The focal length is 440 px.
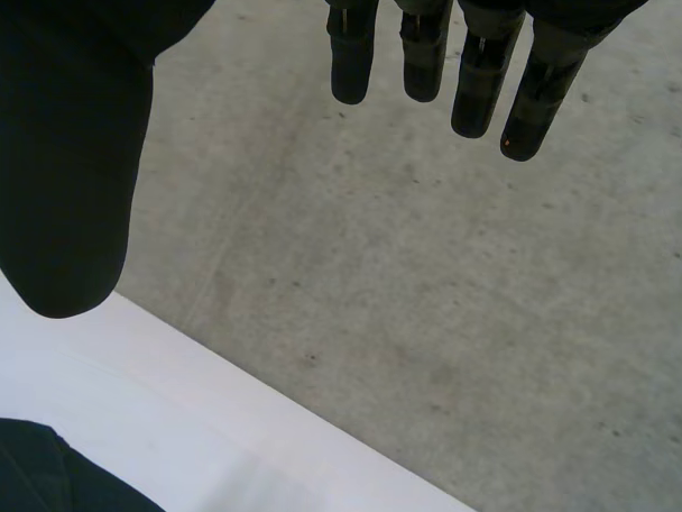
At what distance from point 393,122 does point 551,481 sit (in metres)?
0.571

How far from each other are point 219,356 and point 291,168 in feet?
1.023

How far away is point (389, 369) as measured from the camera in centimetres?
67.2

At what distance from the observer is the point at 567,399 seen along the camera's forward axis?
0.631m

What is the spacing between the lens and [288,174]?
67.7 centimetres

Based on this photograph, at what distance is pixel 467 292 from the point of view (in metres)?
0.644

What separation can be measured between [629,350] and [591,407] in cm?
9.5

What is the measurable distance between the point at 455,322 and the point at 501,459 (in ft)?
0.708

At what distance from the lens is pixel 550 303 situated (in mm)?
625

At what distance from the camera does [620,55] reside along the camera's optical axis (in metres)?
0.584

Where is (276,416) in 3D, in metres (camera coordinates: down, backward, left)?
(0.230, -0.634, 0.093)

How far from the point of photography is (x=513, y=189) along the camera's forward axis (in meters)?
0.622

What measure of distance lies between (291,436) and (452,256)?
0.341 metres

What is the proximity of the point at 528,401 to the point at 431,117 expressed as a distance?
1.423 feet

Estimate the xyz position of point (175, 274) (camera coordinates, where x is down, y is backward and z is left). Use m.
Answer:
(0.030, -0.719, 0.271)

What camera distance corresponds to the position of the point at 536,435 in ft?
2.106

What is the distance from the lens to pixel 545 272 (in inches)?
24.52

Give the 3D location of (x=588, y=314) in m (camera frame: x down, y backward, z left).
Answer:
(0.082, -0.617, -0.345)
